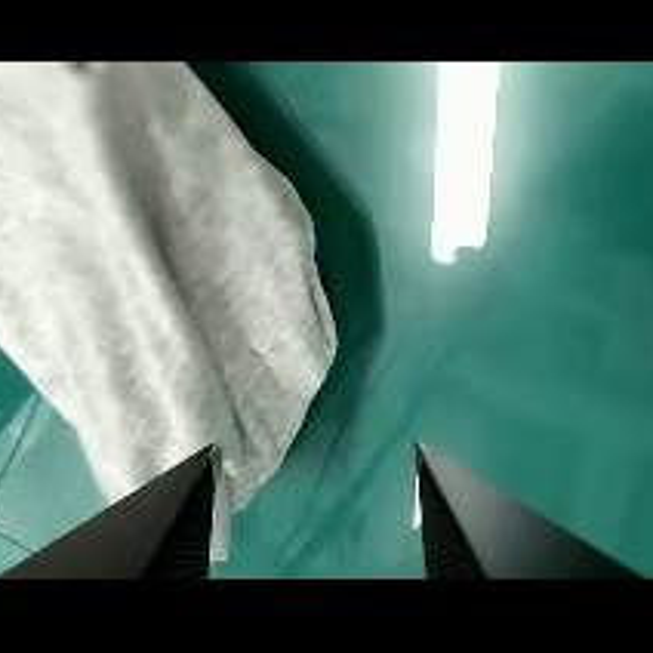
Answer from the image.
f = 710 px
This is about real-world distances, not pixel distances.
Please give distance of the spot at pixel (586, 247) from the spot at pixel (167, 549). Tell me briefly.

~13.1 centimetres

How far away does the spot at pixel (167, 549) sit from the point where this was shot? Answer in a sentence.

It's about 12.5 centimetres away.

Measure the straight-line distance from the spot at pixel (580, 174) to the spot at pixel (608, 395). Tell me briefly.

Estimated: 6.5 centimetres.

